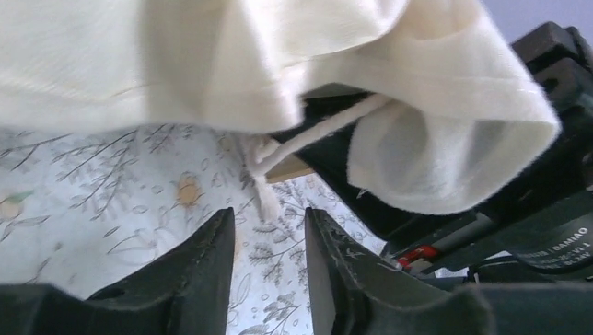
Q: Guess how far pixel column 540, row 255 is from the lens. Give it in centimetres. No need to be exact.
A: roughly 16 cm
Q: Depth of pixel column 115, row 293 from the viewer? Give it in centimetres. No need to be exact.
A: roughly 7 cm
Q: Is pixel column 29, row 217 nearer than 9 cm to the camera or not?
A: no
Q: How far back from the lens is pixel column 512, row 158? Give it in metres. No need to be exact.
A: roughly 0.12 m
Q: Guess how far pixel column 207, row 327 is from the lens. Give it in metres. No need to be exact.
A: roughly 0.09 m
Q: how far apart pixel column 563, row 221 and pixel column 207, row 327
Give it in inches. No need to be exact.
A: roughly 5 in
